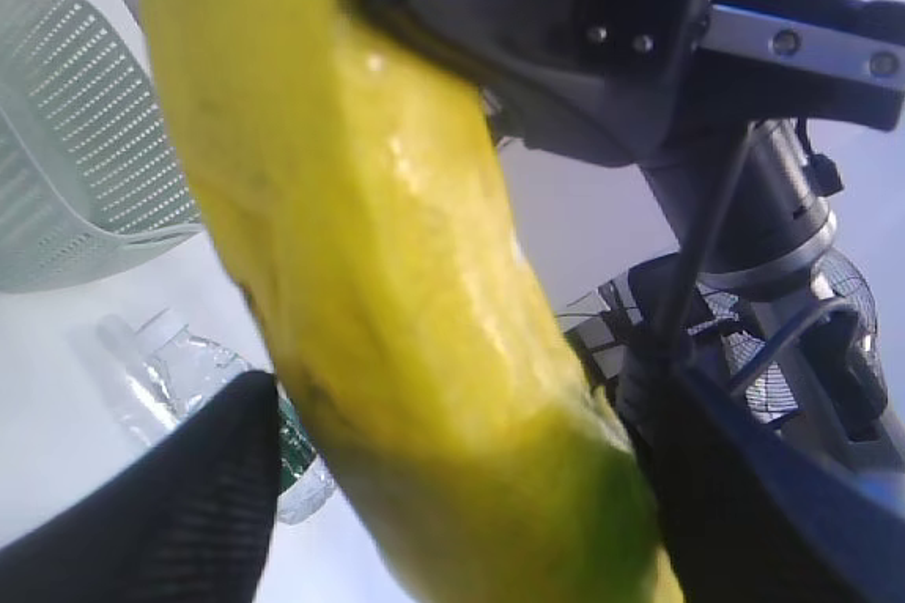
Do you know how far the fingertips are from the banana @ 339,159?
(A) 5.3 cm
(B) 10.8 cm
A
